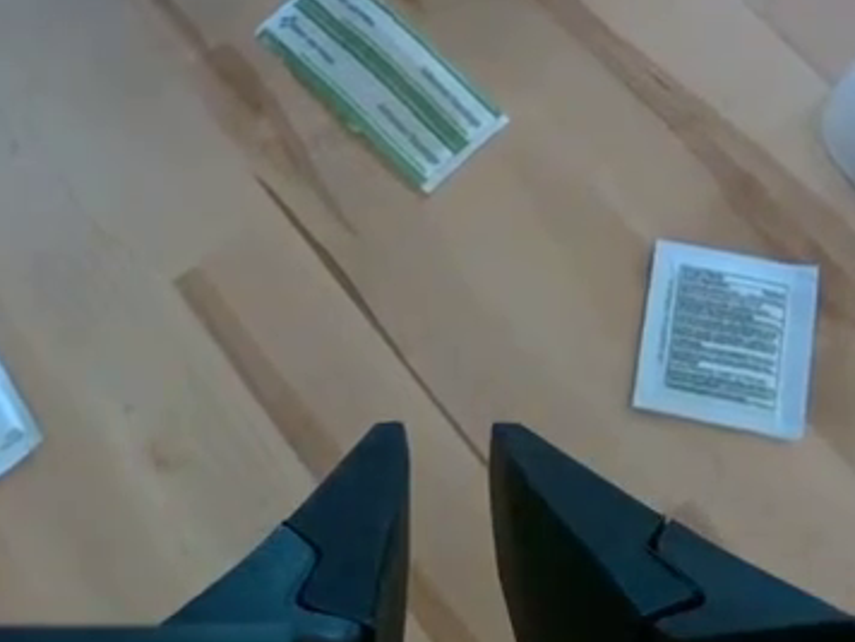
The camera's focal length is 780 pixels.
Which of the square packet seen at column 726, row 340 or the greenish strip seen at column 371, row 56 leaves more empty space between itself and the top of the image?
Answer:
the square packet
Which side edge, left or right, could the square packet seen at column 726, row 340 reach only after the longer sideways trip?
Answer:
left
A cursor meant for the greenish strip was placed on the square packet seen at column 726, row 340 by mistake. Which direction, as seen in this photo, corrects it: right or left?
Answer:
left
